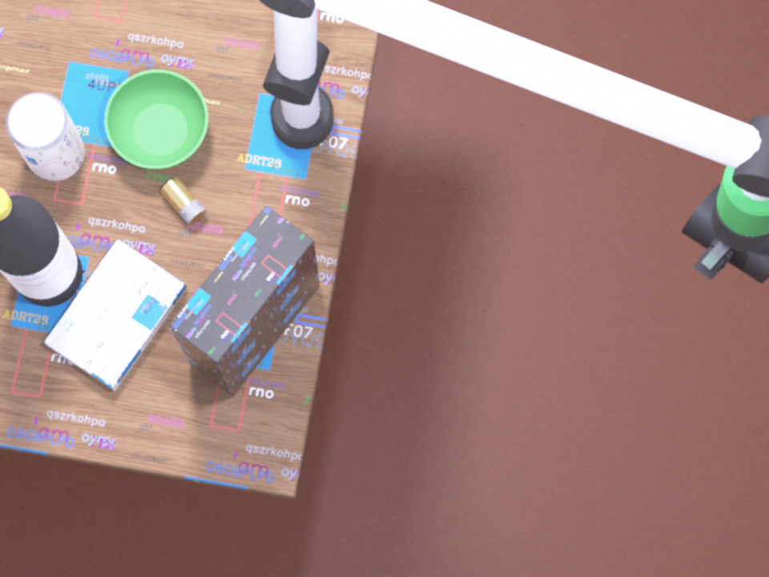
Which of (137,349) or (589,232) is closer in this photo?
(137,349)

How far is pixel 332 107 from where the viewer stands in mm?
1985

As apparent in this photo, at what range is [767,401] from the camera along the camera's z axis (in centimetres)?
264.0

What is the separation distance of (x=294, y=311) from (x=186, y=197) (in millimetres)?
178

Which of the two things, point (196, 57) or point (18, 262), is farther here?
point (196, 57)

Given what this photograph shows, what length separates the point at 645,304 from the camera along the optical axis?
2.671 m

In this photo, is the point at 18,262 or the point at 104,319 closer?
the point at 18,262

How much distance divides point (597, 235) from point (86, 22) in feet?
3.152

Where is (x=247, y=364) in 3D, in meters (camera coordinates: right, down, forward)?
(-0.145, 0.081, 1.893)

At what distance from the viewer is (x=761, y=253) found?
6.063 feet

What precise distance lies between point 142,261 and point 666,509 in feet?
3.291

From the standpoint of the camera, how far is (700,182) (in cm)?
271.3

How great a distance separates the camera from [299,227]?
198.7 centimetres

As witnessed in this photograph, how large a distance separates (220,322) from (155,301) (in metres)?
0.216

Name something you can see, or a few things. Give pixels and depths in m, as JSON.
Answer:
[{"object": "can", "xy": [45, 136], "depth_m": 1.881}]

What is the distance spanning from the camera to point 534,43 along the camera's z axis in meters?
1.597

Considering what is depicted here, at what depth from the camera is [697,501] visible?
2.607 metres

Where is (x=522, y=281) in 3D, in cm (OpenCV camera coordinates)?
(20.8, -1.0, 267.7)
